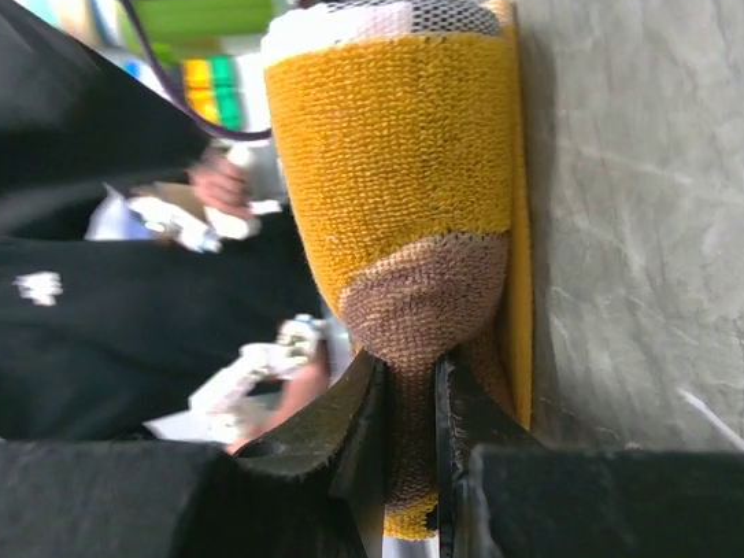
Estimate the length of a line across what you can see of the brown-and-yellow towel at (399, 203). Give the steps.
Actual span ≈ 12.3 cm
Opposite edges: (386, 1), (421, 538)
Apparent span = sqrt((421 - 386)^2 + (538 - 1)^2) = 538 px
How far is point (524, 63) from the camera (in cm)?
12.2
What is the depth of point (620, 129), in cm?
9.4
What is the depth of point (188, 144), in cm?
17.8
